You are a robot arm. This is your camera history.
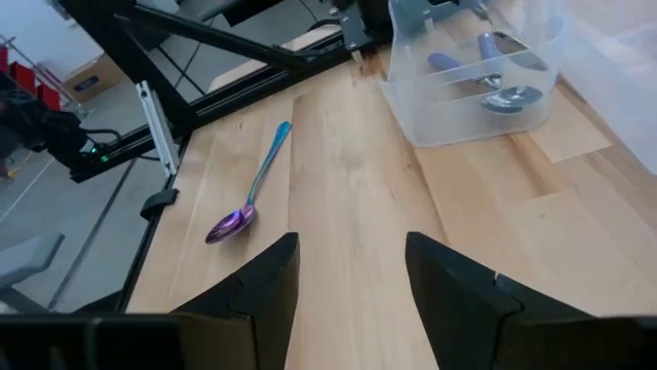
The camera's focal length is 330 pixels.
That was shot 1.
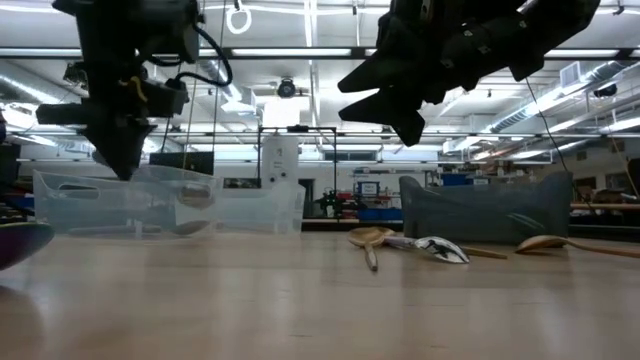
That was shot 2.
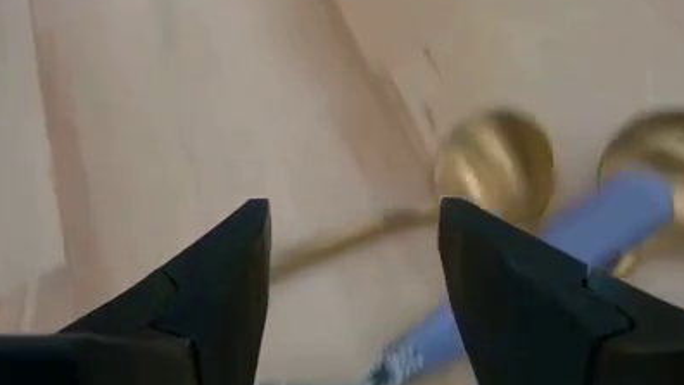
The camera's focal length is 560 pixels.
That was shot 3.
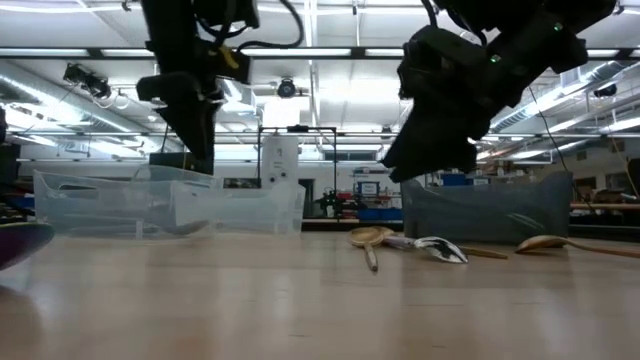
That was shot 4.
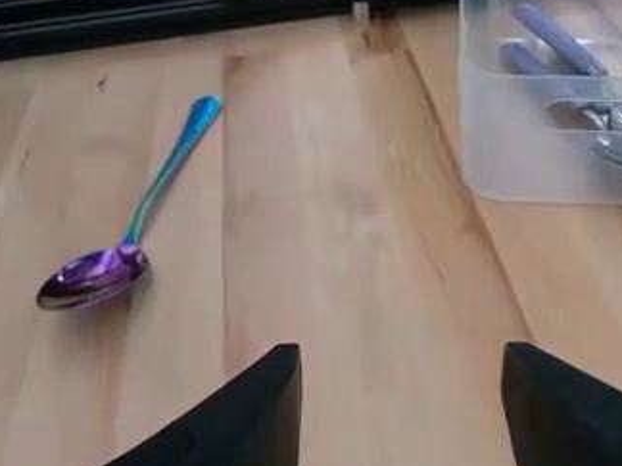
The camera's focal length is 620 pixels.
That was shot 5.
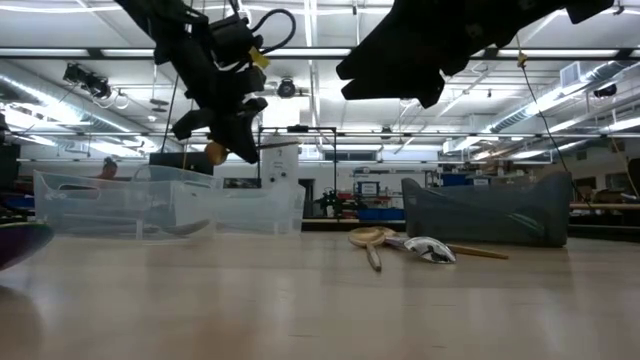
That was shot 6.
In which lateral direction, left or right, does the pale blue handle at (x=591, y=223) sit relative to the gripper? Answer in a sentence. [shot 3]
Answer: Measured against the claw, the pale blue handle at (x=591, y=223) lies right.
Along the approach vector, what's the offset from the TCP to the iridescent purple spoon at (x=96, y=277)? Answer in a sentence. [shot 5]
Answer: The gripper's remaining advance to be level with the iridescent purple spoon at (x=96, y=277) is 179 millimeters.
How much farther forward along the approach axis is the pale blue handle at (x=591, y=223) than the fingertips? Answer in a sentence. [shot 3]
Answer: The forward distance from the fingertips along the gripper's pointing direction to the pale blue handle at (x=591, y=223) is 45 millimeters.
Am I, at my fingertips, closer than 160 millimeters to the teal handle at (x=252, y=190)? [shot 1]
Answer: no
